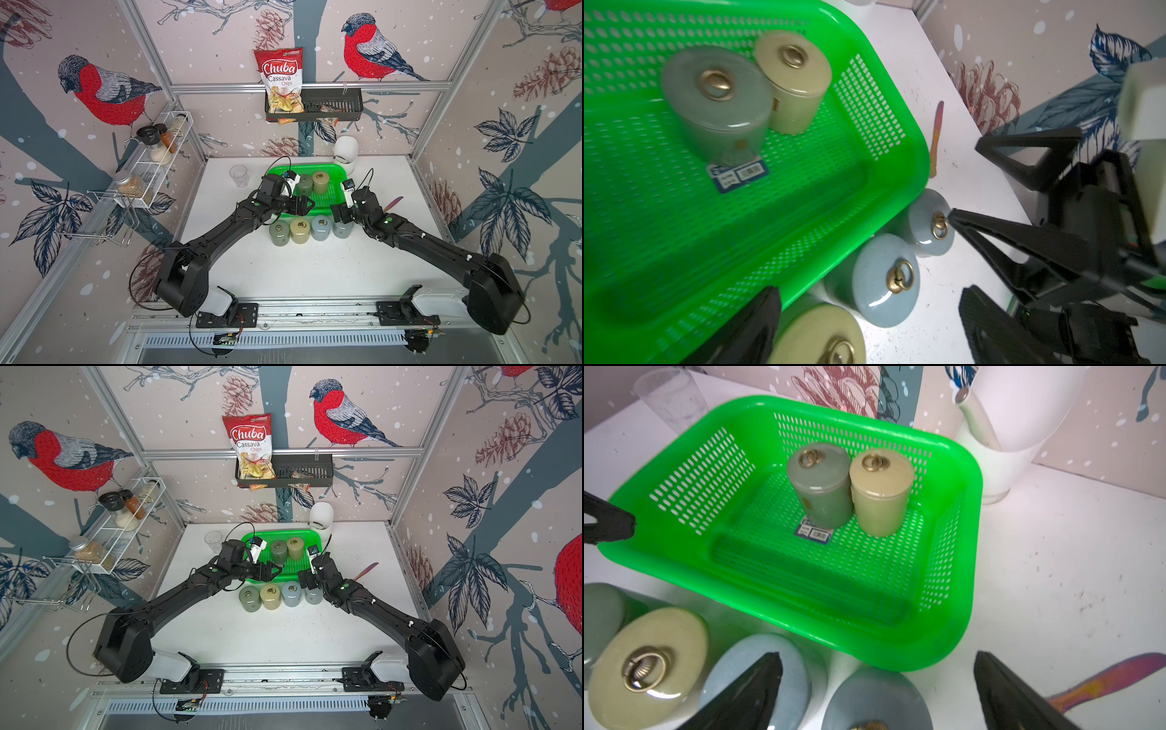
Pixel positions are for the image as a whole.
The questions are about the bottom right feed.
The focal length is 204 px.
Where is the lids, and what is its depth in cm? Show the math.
Location: (895, 471)
Edge pixels: (849, 472), (914, 472)
Size in pixels = 914 - 849 = 65 px
True size ≈ 7.9 cm
Distance from the camera = focal length × true size / size in pixels = 204 × 7.9 / 65 = 24.8 cm
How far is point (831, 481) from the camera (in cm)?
24.8
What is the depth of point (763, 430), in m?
0.323
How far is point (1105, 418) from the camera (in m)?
0.361
